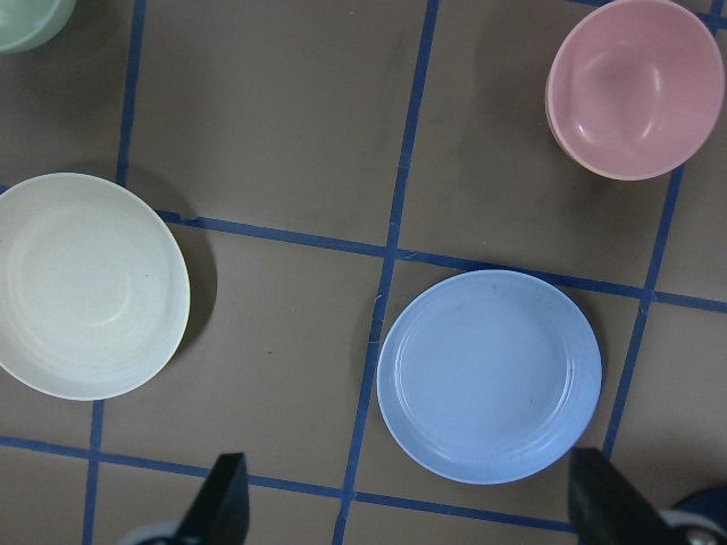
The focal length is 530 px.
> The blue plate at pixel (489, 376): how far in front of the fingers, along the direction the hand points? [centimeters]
32.9 centimeters.
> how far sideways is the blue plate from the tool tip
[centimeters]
Right: 10.2 centimeters.
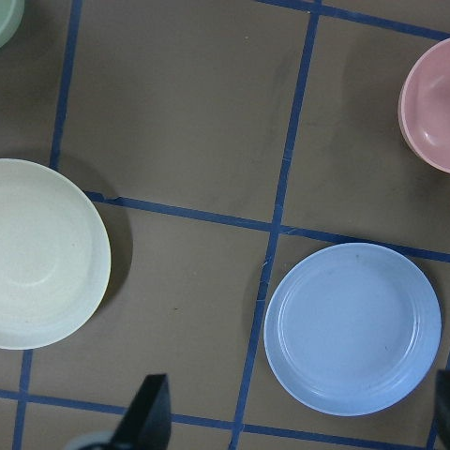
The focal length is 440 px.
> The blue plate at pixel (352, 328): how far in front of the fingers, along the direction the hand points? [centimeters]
34.1 centimeters.
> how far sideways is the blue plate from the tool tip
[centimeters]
Right: 8.6 centimeters.
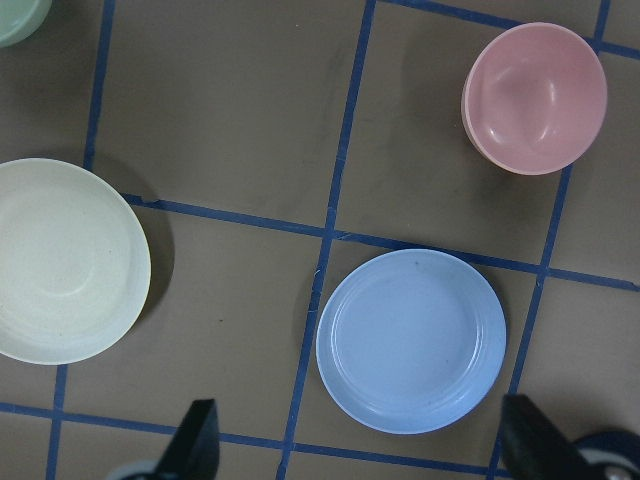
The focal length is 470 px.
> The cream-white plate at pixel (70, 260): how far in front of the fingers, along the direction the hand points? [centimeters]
30.7 centimeters.
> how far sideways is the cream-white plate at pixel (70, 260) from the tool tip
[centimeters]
Left: 26.5 centimeters.
